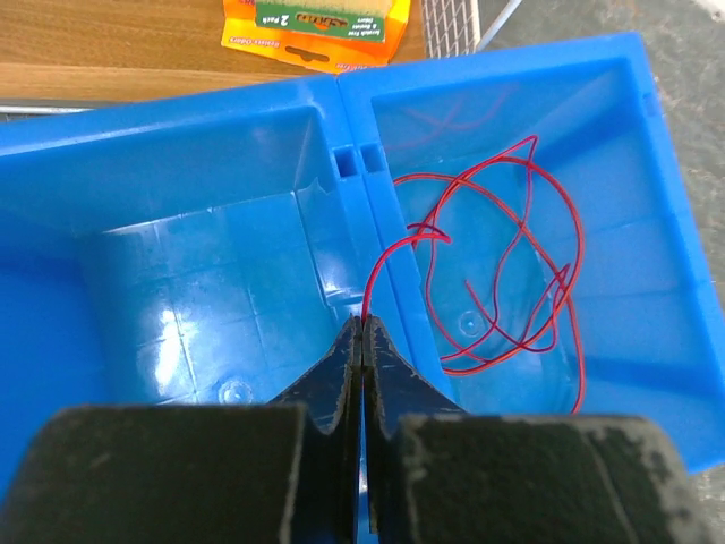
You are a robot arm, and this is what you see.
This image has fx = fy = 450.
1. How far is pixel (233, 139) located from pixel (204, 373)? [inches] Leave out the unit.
5.4
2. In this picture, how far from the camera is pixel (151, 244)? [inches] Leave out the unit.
9.9
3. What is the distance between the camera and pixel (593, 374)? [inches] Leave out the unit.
11.1
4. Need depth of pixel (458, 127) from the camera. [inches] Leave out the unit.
9.3
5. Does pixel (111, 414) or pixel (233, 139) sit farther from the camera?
pixel (233, 139)
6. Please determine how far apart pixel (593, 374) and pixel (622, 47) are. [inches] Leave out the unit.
7.4
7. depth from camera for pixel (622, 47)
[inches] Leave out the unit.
8.1
